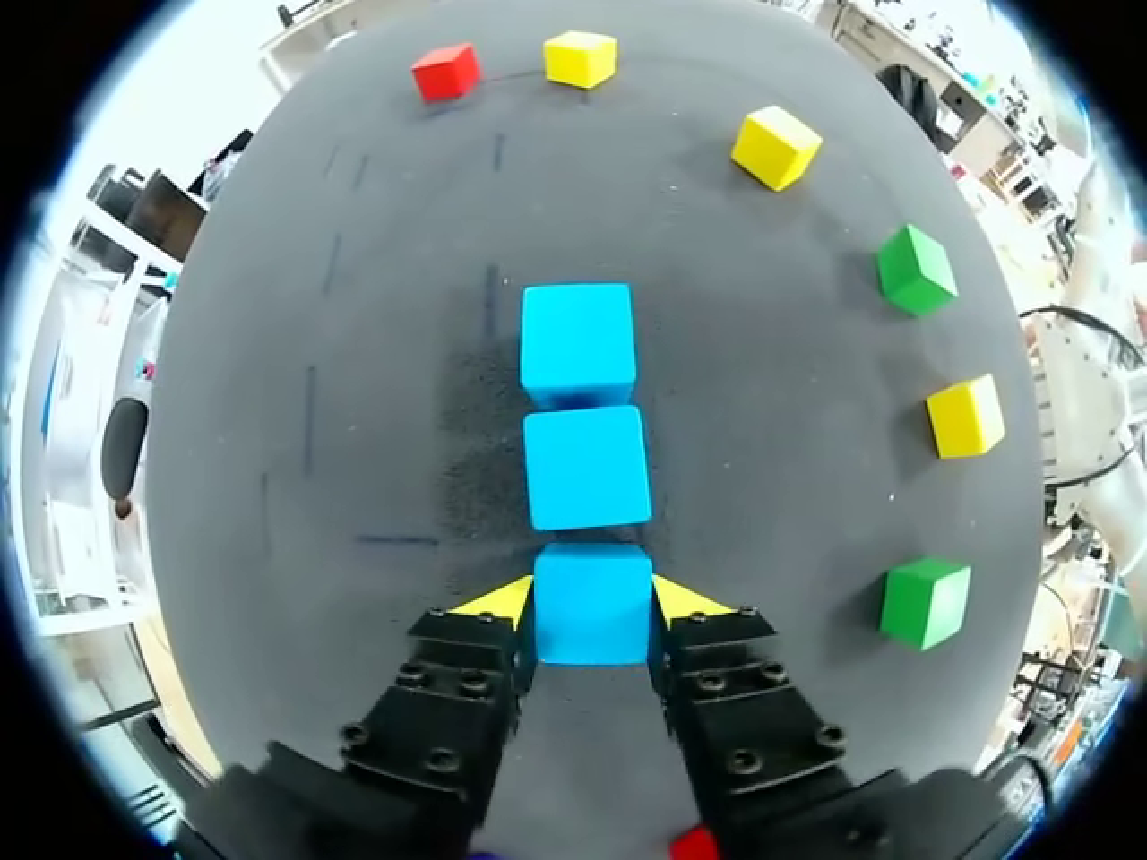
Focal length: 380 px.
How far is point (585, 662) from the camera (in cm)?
8.7
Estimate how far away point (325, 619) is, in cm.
11.4
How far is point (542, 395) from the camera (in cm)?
10.1
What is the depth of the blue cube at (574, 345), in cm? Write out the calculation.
Real span: about 2.9 cm
Edges: (522, 345), (633, 345)
Span in the image = 633 - 522 = 111 px
Distance = focal length * real span / span in the image = 380 * 2.9 / 111 = 9.9 cm
